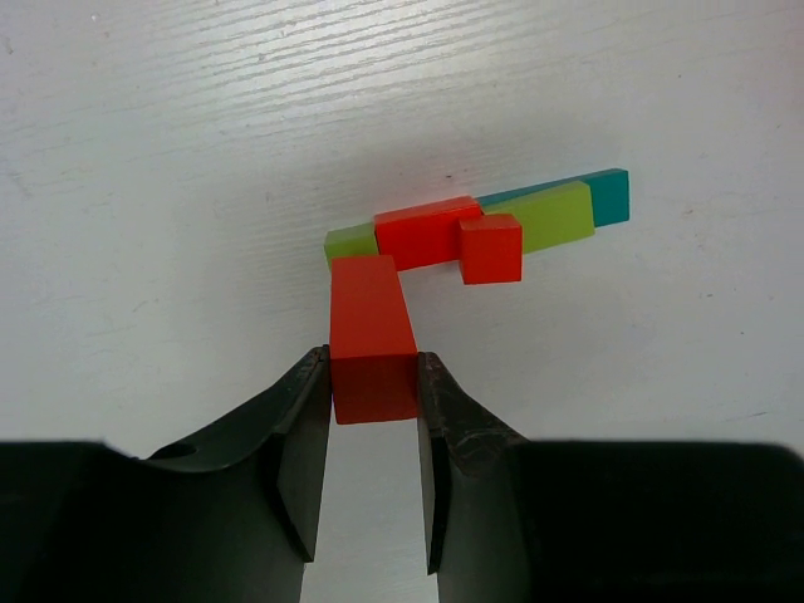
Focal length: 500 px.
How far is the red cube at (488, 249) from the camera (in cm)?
20.8
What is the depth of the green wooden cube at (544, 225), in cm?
23.7
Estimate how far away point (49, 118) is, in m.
0.226
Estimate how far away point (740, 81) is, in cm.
23.5
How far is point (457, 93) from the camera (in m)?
0.231
